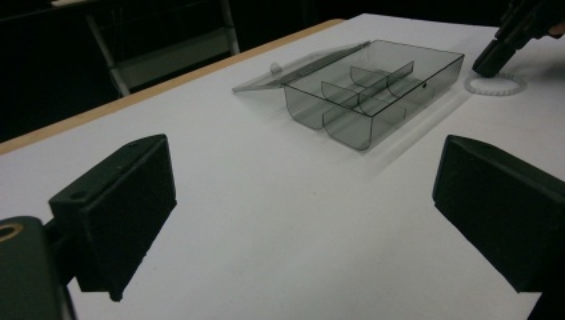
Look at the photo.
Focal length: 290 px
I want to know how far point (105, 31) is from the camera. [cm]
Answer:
approx. 153.7 cm
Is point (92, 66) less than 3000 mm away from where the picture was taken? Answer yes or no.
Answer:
yes
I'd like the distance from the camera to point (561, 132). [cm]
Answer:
approx. 27.9 cm
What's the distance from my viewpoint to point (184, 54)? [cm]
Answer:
approx. 164.8 cm
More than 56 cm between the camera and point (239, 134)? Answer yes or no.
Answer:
no
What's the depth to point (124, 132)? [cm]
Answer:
approx. 39.5 cm
